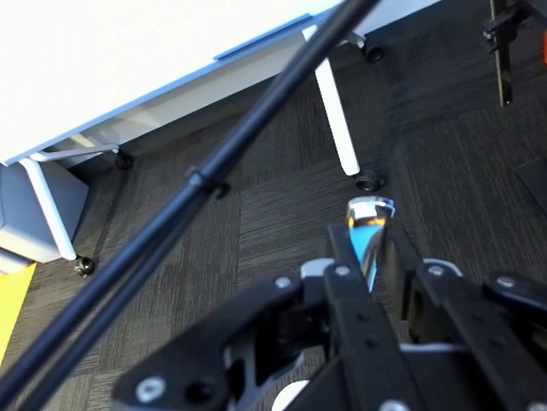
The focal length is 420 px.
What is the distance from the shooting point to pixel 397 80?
4.906 feet

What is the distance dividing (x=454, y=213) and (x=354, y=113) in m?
0.56

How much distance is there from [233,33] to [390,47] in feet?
2.22

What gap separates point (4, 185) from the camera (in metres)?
1.76

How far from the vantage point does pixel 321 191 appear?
1402mm

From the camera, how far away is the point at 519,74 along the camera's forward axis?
1.26 metres

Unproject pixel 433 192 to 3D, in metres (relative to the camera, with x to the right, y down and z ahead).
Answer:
(0.467, -0.039, 1.201)

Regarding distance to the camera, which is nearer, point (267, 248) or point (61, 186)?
point (267, 248)

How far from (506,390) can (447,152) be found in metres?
1.28

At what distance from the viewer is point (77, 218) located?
2025 mm

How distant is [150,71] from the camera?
52.55 inches

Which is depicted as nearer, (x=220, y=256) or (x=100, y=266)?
(x=220, y=256)

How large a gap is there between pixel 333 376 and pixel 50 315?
6.370ft

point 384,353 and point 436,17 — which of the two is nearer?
point 384,353

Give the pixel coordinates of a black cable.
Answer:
(230,145)

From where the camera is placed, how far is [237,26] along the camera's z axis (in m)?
1.22

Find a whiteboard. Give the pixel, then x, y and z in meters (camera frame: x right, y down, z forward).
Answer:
(119,68), at (-0.478, -0.427, 1.325)

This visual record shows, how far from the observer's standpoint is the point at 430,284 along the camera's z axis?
0.12m

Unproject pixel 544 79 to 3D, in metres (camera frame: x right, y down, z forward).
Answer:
(0.800, -0.373, 1.211)
